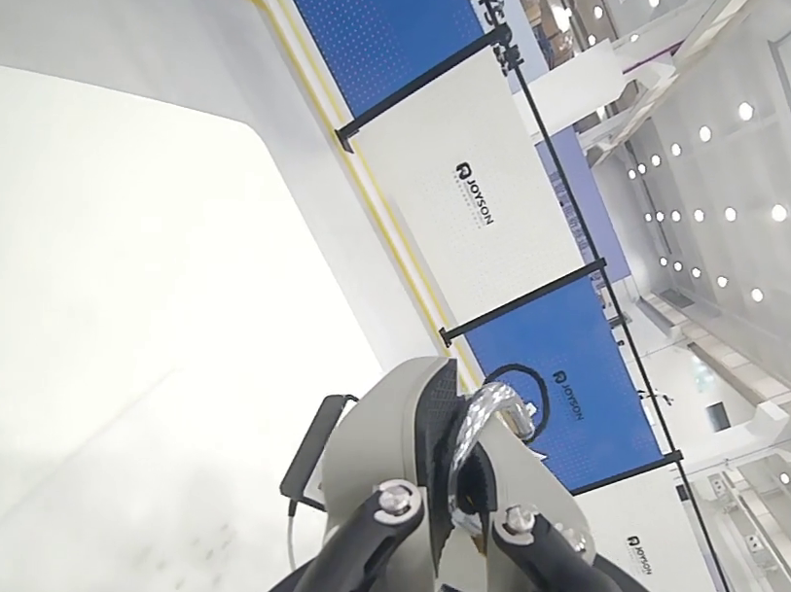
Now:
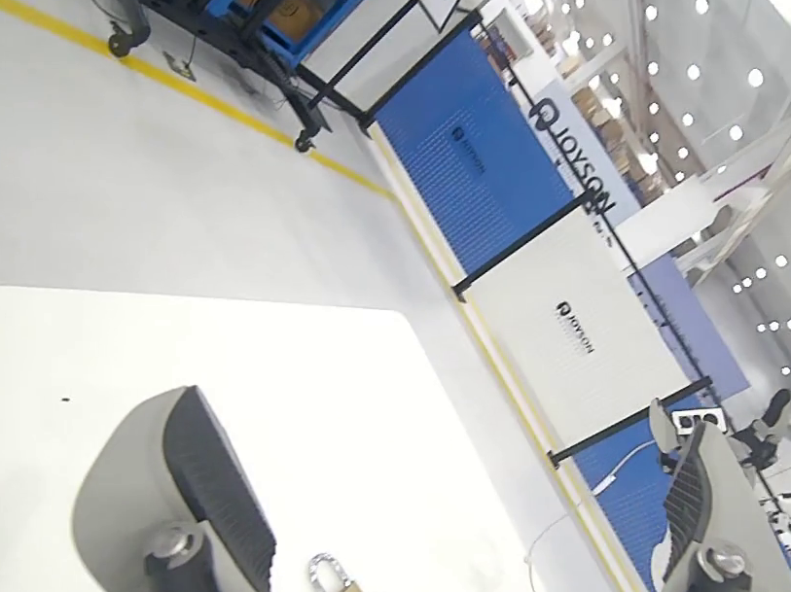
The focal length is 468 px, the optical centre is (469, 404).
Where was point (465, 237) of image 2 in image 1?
[352, 68]
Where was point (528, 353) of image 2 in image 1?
[422, 220]
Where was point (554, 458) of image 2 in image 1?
[445, 336]
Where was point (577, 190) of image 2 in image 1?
[486, 25]
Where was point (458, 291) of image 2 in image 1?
[343, 136]
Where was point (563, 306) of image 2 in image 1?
[463, 168]
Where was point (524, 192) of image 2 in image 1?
[425, 21]
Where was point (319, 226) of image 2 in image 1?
[156, 25]
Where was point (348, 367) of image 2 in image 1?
[170, 191]
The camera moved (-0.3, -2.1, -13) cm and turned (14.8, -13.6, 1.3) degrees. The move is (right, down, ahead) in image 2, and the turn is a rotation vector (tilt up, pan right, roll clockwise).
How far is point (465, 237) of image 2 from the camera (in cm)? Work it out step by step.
In image 1: (352, 68)
Lens distortion: too large to triangulate
Depth ≈ 315.4 cm
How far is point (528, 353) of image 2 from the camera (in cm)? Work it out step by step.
In image 1: (422, 220)
Lens distortion: small
With the camera's turn undone = (422, 220) rotated by (-14.8, 13.6, -1.3) degrees = (531, 349)
Disparity in y = 349 - 353 = -4 px, too small to triangulate
Depth ≈ 318.0 cm
